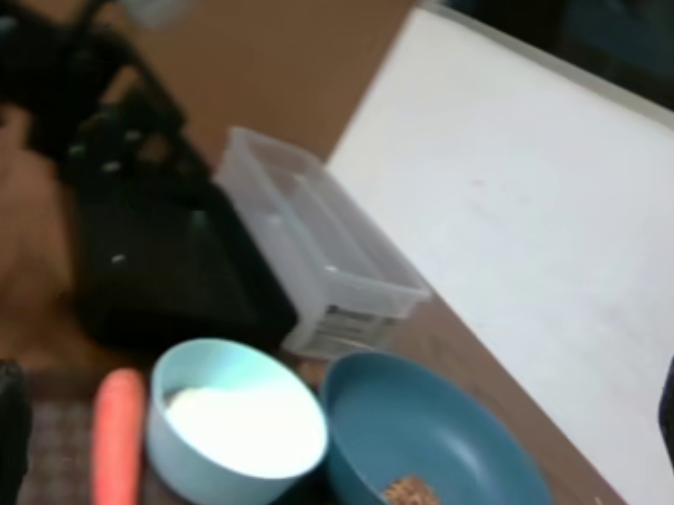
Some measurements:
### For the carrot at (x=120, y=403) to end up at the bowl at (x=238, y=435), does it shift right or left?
right

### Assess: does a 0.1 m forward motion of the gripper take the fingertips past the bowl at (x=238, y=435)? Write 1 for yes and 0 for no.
0

